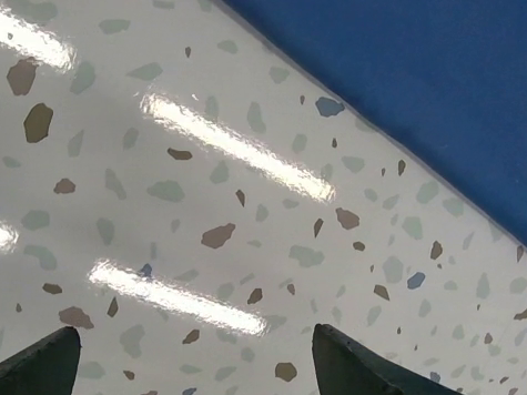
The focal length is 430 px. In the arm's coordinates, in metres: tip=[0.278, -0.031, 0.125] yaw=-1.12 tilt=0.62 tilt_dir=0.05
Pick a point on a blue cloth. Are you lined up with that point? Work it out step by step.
Blue cloth: pixel (458, 73)
Spot straight below the gripper: (151, 252)
Gap right in the picture ≈ 0.195 m
Gap up in the picture ≈ 0.104 m
Picture right, in the arm's axes = (cos(yaw), sin(yaw)) = (cos(-1.12), sin(-1.12)) = (0.436, -0.900)
Picture up, in the arm's axes = (-sin(yaw), cos(yaw)) = (0.900, 0.436)
Move = gap right * picture right + gap up * picture up = 0.195 * (0.436, -0.900) + 0.104 * (0.900, 0.436) = (0.179, -0.130) m
Target = tip + move = (0.278, -0.031) + (0.179, -0.130) = (0.457, -0.161) m
Length of the move = sqrt(0.179^2 + (-0.130)^2) = 0.221 m
Lined up (within 0.02 m)? 0.221 >= 0.02, so no
